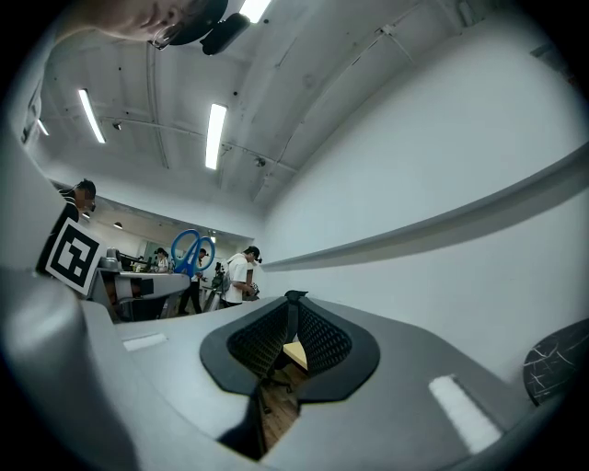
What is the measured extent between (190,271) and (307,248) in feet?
4.639

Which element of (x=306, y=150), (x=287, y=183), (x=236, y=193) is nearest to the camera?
(x=306, y=150)

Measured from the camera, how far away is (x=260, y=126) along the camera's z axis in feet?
5.786

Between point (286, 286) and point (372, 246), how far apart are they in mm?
1489

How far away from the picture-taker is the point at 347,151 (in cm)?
131.8

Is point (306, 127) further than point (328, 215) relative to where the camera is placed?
Yes

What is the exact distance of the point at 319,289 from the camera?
145.7 centimetres

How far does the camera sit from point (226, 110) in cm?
116.3

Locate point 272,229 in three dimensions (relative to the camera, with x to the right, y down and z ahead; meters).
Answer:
(-0.457, -0.042, 2.758)

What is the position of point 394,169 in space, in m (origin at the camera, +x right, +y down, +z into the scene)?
(0.711, -0.447, 0.833)

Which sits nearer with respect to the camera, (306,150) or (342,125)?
(342,125)

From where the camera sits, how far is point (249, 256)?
1880mm

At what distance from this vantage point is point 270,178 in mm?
2593

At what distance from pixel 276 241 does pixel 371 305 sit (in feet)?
6.010

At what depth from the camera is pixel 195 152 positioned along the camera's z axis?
224.6 cm

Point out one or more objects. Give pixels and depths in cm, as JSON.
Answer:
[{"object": "scissors", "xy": [190, 252], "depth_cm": 19.7}]

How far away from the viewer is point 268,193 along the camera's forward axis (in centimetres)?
308.0

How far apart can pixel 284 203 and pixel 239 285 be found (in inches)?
62.18
